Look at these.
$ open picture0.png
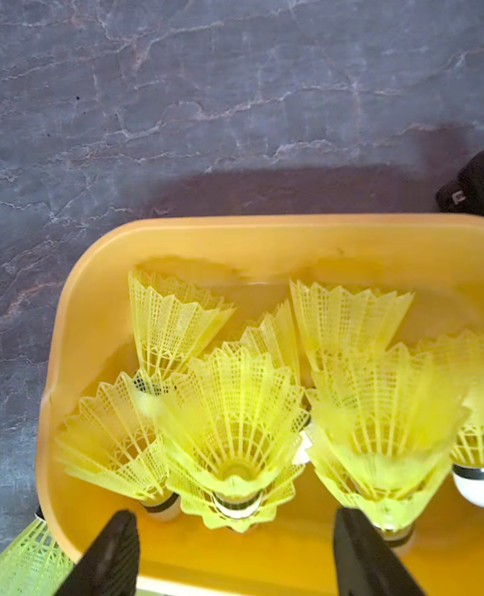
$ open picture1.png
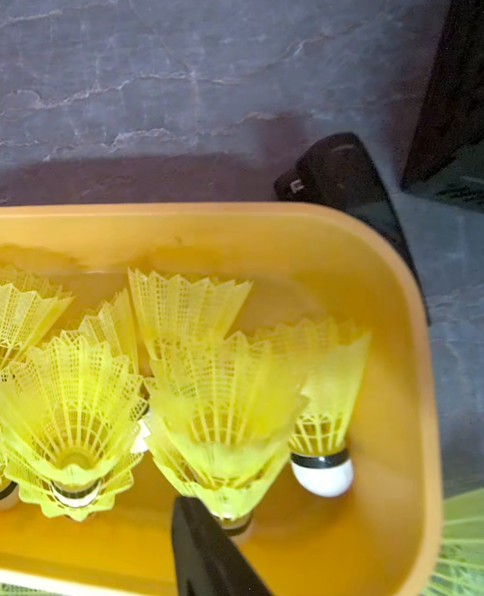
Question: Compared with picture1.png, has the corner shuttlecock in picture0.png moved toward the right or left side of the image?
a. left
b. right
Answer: b.

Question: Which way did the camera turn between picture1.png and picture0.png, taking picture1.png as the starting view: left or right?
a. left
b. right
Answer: a.

